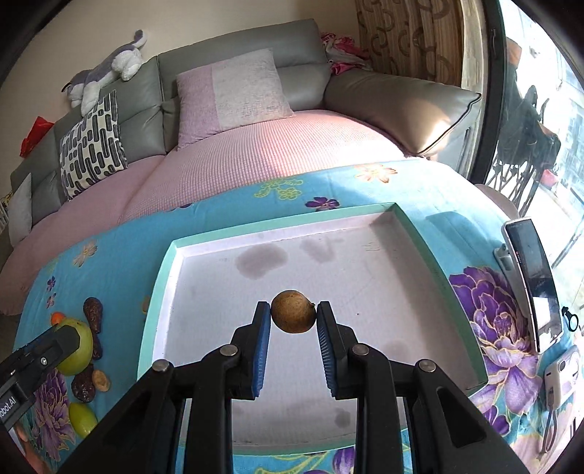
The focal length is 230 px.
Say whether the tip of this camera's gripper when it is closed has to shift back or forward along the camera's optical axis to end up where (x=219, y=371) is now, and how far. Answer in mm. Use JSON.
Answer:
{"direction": "back", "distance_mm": 62}

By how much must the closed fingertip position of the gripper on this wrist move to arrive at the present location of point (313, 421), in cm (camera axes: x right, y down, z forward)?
(1.7, 9.9, 1.0)

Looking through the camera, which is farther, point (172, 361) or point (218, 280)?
point (218, 280)

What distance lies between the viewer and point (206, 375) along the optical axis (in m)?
0.064

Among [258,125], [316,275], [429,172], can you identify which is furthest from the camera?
[258,125]

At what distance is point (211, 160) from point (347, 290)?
0.453 metres

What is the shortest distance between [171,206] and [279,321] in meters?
0.398

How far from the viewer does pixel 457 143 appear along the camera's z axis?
1.396 ft

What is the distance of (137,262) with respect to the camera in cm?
29.2

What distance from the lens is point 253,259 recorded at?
0.263m

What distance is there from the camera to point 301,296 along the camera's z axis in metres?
0.124

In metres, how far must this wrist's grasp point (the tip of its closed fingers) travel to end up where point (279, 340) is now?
0.078

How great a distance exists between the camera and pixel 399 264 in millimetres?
229

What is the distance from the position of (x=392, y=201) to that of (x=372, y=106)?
44.2 cm

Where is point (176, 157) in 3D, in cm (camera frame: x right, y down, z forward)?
(-35.1, -28.8, 58.2)

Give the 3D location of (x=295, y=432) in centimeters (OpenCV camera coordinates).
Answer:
(0.4, 14.4, 13.5)

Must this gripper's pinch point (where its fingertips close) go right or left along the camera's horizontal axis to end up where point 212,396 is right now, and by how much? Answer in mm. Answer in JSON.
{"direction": "left", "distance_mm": 25}

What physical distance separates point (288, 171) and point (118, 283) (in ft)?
1.229

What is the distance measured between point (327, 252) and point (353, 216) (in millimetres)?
57

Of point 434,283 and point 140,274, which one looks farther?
point 140,274

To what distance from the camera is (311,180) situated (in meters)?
0.367

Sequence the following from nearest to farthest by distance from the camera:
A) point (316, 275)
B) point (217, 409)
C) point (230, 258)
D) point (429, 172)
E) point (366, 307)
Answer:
point (217, 409)
point (366, 307)
point (316, 275)
point (230, 258)
point (429, 172)

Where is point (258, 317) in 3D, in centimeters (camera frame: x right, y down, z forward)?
(-1.6, 3.2, 10.3)

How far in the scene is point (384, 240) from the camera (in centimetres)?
25.5

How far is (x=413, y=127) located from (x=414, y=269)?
1.342 feet

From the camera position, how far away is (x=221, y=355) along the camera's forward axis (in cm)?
7.5

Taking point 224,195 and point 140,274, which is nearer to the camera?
point 140,274
